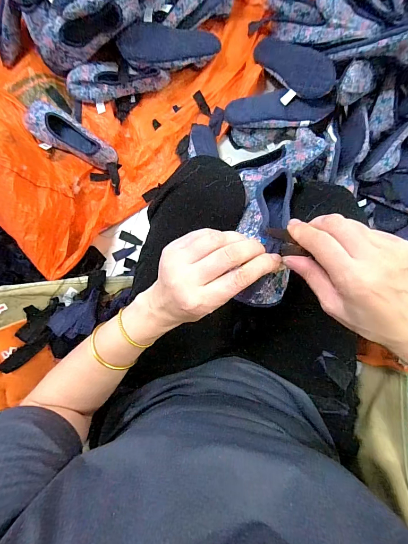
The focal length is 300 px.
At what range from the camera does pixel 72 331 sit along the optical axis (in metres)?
0.439

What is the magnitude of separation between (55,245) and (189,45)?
24.55 inches

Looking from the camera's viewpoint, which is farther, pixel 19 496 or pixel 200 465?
pixel 200 465

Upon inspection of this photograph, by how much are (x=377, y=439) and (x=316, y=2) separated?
0.971m

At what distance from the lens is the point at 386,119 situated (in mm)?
762

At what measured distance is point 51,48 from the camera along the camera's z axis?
71.4cm

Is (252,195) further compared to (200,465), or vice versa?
(252,195)

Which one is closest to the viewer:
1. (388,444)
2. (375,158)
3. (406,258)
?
(406,258)

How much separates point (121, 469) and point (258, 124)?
0.795 m

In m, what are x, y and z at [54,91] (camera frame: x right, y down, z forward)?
(-0.409, -0.495, 0.818)

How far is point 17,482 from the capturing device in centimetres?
21.2

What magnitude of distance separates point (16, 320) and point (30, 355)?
0.195 feet

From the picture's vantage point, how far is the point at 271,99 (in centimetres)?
74.5

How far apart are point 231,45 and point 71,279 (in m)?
0.803

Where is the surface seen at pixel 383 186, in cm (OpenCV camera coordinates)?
(44.7, -21.2, 74.6)

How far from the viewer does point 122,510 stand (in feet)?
0.670

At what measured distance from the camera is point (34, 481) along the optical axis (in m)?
0.215

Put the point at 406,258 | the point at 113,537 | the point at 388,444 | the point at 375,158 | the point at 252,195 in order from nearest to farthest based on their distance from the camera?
the point at 113,537, the point at 406,258, the point at 252,195, the point at 388,444, the point at 375,158

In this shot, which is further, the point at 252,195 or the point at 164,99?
the point at 164,99

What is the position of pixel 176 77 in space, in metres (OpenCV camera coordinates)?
(-0.075, -0.536, 0.824)

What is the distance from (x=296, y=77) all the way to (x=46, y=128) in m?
0.637

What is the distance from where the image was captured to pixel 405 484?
399 mm

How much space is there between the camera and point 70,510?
201mm
